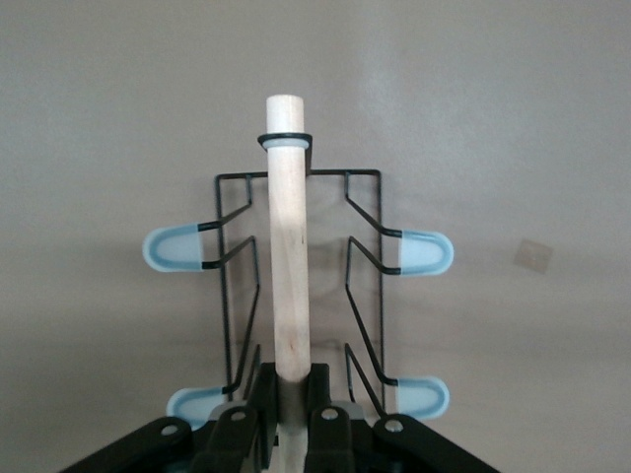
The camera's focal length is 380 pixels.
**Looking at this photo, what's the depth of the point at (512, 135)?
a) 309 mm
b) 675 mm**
a)

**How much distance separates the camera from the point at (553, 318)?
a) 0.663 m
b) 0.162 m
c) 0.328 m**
c)

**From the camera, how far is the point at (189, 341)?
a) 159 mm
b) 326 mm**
b)

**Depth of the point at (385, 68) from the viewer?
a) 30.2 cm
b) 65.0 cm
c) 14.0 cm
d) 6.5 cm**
a)

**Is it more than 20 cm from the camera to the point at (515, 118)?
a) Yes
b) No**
a)

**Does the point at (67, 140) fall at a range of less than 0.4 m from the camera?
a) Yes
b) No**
a)

